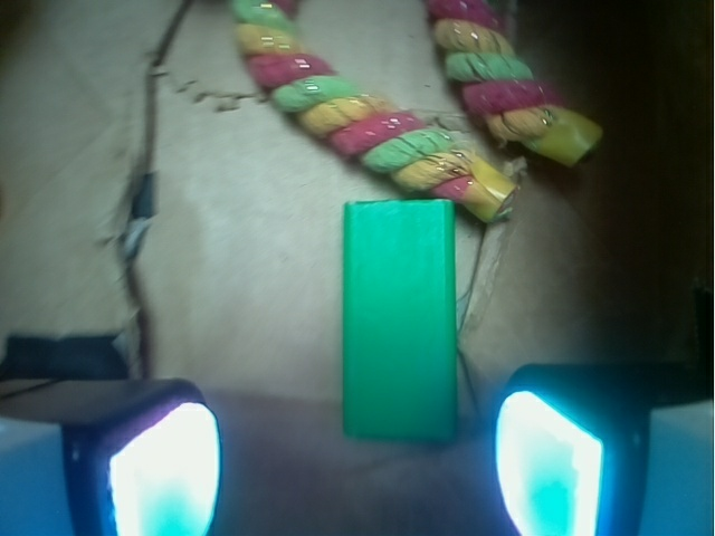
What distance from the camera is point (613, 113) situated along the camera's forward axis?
105mm

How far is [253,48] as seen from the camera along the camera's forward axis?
3.91 inches

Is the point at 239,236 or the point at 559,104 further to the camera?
the point at 239,236

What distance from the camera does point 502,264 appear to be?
10.6 centimetres

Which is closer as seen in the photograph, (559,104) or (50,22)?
(559,104)

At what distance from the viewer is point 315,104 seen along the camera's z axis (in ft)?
0.320

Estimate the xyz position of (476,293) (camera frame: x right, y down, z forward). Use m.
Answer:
(0.039, 0.006, 0.106)

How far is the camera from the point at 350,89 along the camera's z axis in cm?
9.8

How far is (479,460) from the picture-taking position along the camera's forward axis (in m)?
0.103

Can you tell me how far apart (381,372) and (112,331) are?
80mm

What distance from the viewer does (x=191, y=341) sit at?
11.0 centimetres

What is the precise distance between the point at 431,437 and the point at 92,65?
15.2 cm

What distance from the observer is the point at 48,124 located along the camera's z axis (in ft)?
0.365

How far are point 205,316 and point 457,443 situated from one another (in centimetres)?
8.3

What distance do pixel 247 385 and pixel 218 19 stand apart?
0.114 metres

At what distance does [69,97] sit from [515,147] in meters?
0.139

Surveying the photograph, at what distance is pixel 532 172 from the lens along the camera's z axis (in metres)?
0.106

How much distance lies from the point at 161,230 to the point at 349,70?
7.5 cm

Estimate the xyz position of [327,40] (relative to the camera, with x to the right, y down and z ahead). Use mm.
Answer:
(-4, -72, 110)

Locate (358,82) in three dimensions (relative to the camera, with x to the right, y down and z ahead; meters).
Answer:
(0.006, -0.058, 0.110)
